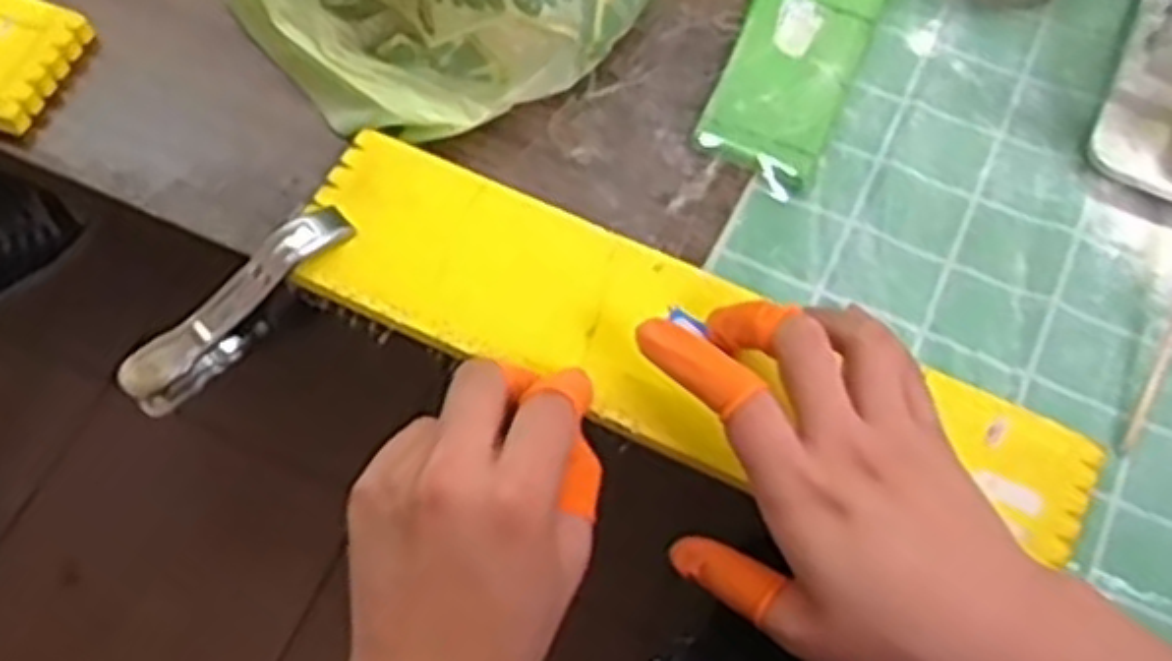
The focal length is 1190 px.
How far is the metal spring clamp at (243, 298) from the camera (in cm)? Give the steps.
Endpoints: (134, 399), (346, 218)
Physical span ≈ 12.3 cm
Span in the image = √((346 - 134)² + (399 - 218)²) = 279 px
Depth = focal length × physical span / span in the image = 1190 × 12.3 / 279 = 52.5 cm
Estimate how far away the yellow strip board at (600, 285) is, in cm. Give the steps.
Endpoints: (311, 204), (1081, 533)
Physical span ≈ 35.5 cm
Span in the image = √((1081 - 311)² + (533 - 204)²) = 837 px
Depth = focal length × physical span / span in the image = 1190 × 35.5 / 837 = 50.5 cm
